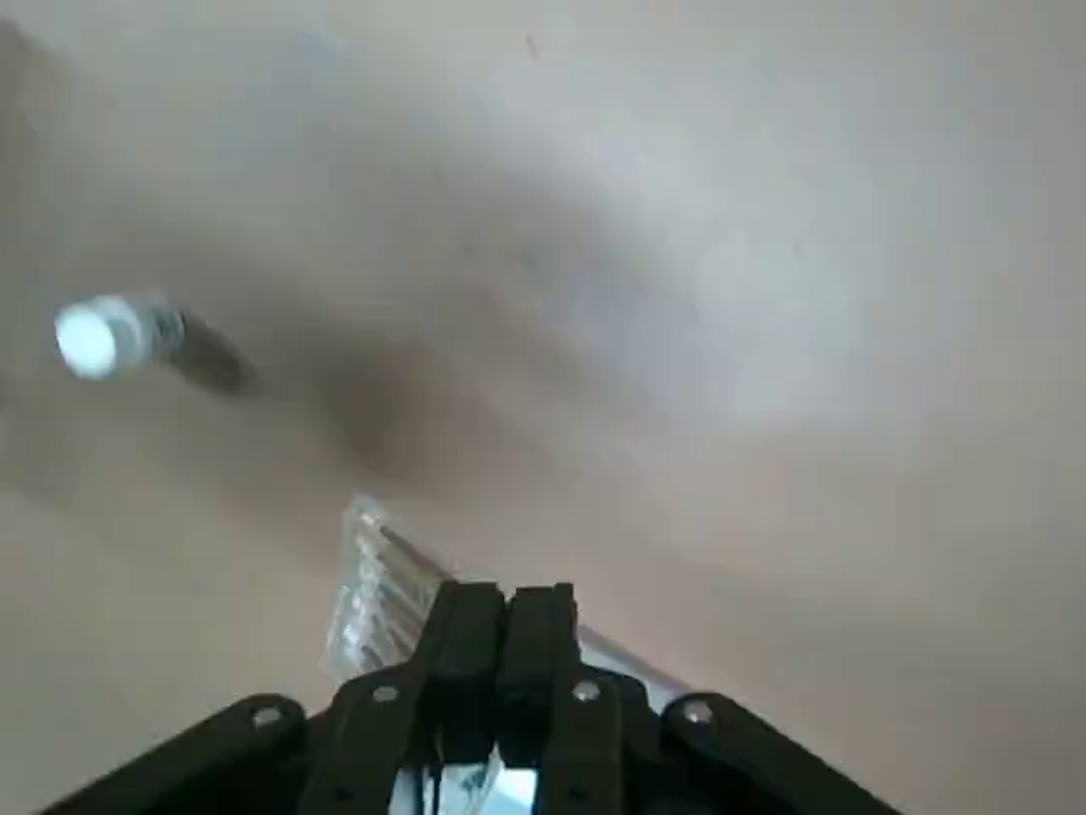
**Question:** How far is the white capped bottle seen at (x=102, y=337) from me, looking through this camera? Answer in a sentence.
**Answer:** The distance between the lens and the white capped bottle seen at (x=102, y=337) is 31.8 cm.

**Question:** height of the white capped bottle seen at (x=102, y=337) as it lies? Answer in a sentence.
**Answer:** The white capped bottle seen at (x=102, y=337) rises 5.9 cm from the work surface.

